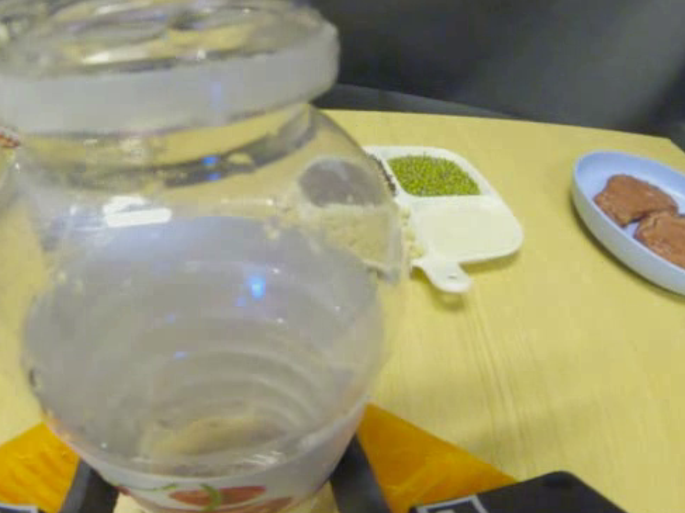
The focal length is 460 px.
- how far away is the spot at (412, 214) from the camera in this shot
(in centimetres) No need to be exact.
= 33
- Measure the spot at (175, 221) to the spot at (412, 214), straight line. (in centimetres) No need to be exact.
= 28
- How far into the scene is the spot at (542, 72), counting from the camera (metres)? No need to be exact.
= 0.60
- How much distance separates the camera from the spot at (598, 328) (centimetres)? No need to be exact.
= 27
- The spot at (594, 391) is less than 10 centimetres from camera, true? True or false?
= false
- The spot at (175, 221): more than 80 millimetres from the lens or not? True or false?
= false
